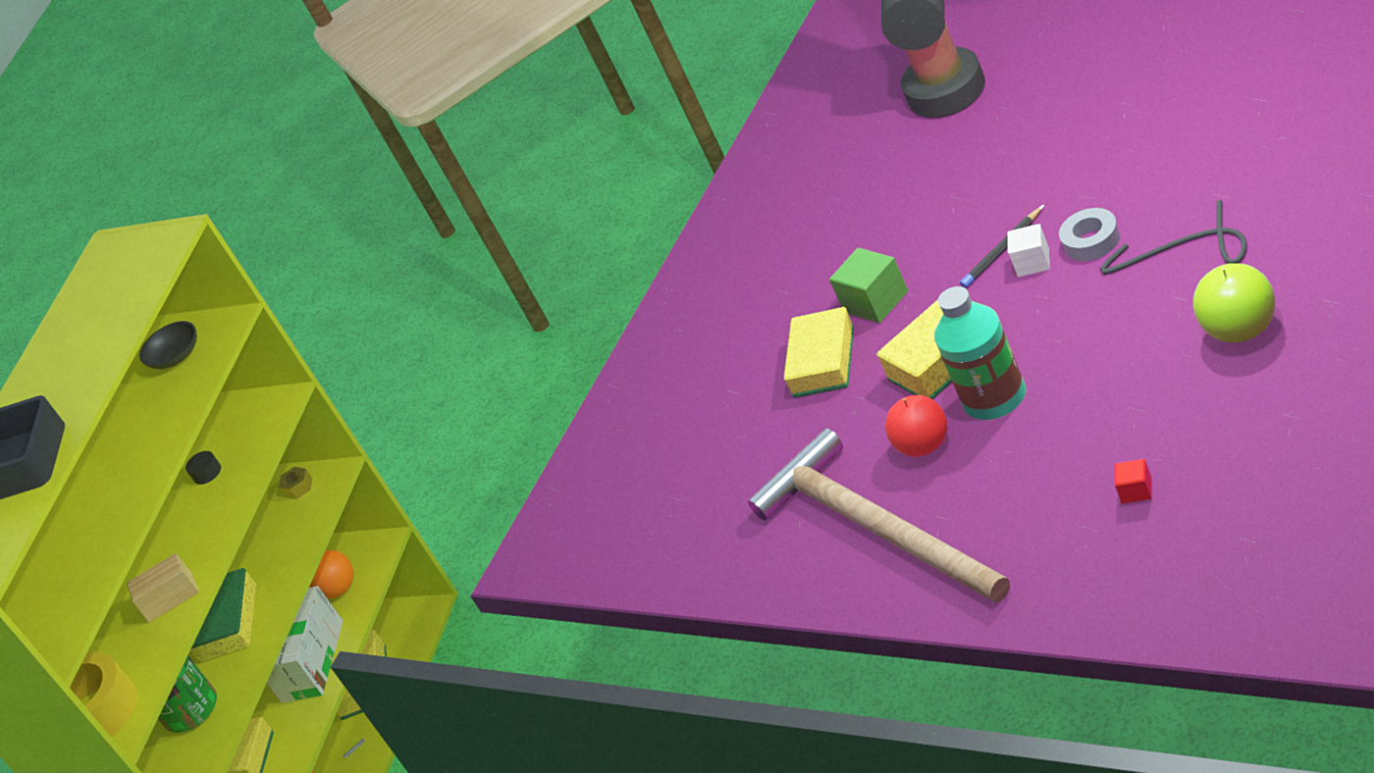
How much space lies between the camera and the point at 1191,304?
7.868 feet

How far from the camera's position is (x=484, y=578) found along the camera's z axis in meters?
2.505

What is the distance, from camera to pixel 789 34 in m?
4.197

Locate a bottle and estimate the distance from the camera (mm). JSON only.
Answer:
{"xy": [977, 356], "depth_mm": 2334}

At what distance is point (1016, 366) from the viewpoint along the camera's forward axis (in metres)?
2.379

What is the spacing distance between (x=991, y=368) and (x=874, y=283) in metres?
0.228

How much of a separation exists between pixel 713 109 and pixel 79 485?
1513mm

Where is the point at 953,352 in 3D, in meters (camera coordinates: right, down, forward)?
(0.256, -0.033, 2.335)

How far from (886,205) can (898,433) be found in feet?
1.370

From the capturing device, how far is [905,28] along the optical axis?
8.853 feet

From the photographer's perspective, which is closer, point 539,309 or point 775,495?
point 775,495

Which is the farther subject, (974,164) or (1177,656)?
(974,164)

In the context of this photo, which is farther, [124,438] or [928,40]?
[124,438]

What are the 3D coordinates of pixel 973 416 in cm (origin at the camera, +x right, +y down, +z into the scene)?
(28.3, 3.0, 239.9)

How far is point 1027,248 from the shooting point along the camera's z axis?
2499 millimetres

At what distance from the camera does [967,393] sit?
7.789 feet

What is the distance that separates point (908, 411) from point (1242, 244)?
38.4cm

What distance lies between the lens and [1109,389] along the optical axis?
2.357m
